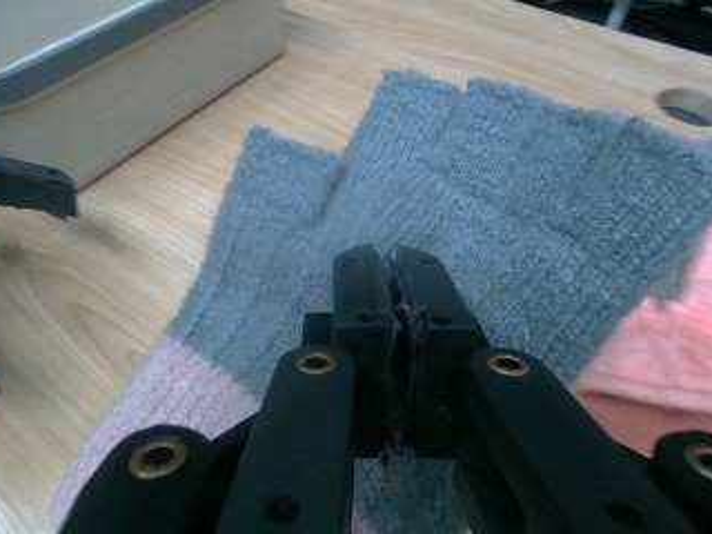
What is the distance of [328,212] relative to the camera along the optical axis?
4.61 inches

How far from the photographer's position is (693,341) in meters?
0.196

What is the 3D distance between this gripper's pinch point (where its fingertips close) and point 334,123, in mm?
269

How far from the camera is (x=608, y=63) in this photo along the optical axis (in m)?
0.413

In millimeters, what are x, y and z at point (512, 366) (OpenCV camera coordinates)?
(21, 13, 65)

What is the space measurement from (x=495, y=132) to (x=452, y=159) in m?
0.012

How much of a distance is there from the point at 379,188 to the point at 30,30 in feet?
1.415

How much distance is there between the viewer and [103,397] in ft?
0.742

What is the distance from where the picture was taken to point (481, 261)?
0.099 m

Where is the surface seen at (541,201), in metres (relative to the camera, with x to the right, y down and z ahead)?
(0.038, -0.013, 0.100)

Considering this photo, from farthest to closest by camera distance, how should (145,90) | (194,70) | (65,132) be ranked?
(194,70) → (145,90) → (65,132)

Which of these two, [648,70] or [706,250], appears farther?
[648,70]

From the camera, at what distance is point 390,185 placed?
0.115 meters

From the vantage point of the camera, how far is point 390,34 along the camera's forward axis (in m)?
0.436

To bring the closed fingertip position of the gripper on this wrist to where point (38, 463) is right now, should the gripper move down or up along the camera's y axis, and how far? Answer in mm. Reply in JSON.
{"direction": "down", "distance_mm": 81}

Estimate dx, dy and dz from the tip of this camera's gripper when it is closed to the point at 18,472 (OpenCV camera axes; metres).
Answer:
(-0.152, 0.084, 0.092)

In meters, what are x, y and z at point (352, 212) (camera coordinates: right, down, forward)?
(-0.001, -0.013, 0.114)

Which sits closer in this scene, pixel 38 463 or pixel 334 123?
pixel 38 463

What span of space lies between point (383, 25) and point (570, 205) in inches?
16.01

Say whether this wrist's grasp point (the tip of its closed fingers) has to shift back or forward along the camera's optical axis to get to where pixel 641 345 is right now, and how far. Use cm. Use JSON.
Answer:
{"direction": "forward", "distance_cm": 8.0}

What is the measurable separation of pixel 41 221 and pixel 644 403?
332 mm

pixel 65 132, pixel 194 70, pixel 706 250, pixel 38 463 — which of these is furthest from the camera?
pixel 194 70

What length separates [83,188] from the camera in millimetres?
309

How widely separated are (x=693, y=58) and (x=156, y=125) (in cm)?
44.0

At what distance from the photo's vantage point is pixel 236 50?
1.174 feet

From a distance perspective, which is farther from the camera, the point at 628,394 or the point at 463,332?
the point at 628,394

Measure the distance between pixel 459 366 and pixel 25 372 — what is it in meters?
0.246
